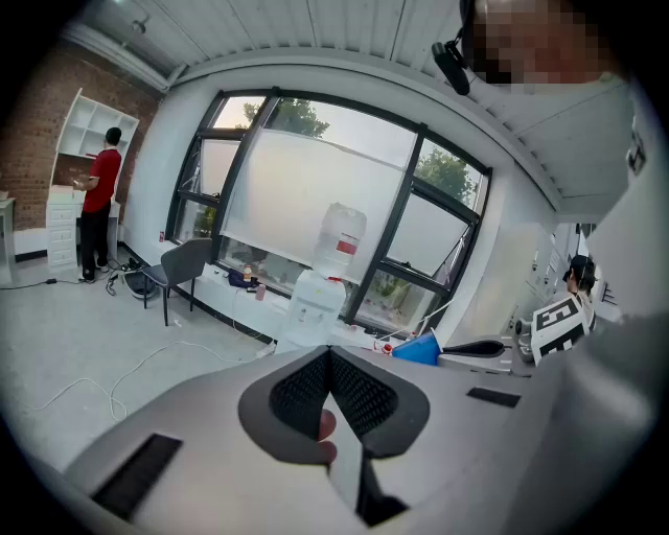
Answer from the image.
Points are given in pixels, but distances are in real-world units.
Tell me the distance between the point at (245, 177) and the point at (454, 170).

2.28 m

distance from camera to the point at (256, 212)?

1.51 m

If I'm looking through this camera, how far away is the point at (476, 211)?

1.36 m

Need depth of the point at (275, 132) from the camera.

1.34 m

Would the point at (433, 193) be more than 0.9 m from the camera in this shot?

yes

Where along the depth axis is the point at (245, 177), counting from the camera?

1.44 m

